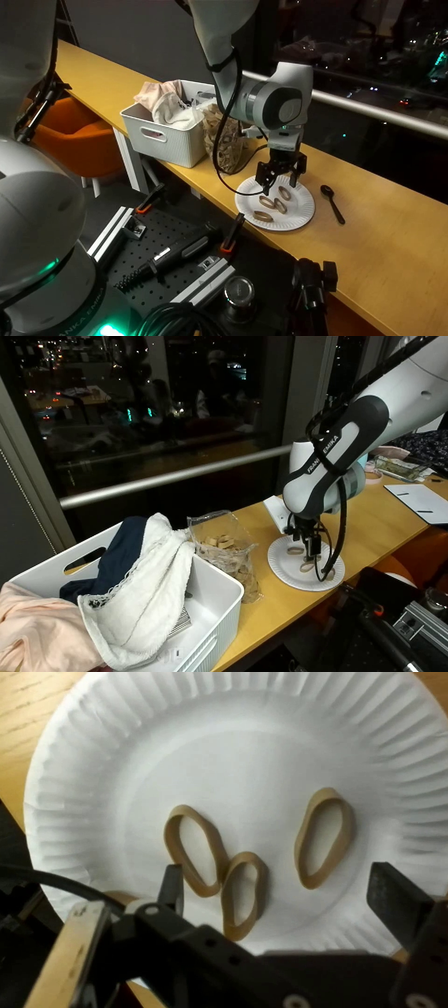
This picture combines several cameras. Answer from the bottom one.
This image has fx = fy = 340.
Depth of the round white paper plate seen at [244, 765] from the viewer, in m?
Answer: 0.172 m
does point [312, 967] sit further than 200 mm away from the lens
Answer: no
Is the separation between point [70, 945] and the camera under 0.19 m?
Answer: yes
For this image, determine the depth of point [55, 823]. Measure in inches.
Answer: 7.1 in
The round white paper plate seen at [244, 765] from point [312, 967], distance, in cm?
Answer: 10.8 cm
